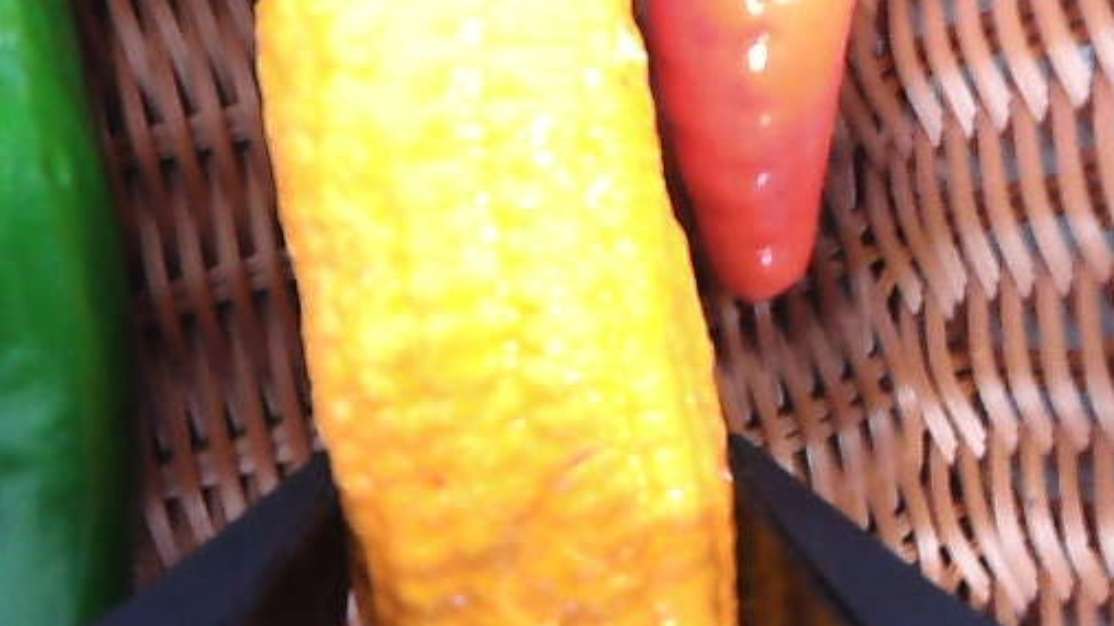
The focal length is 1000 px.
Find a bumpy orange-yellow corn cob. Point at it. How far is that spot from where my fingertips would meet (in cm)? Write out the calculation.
Where the fingertips would meet: at (549, 466), depth ≈ 12.3 cm
Bumpy orange-yellow corn cob: at (508, 345), depth ≈ 9.7 cm
Forward = object depth − fingertip depth = 9.7 − 12.3 = -2.6 cm
Right of the fingertips ≈ -0.4 cm
Down from the fingertips ≈ -1.8 cm
Straight-line distance = √(forward² + right² + down²) = √((-2.6)² + (-0.4)² + (-1.8)²) = 3.2 cm
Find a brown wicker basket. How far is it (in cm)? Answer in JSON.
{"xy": [992, 374], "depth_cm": 13.7}
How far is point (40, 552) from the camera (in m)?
0.118
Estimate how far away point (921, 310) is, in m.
0.144
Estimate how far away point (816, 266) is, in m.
0.150
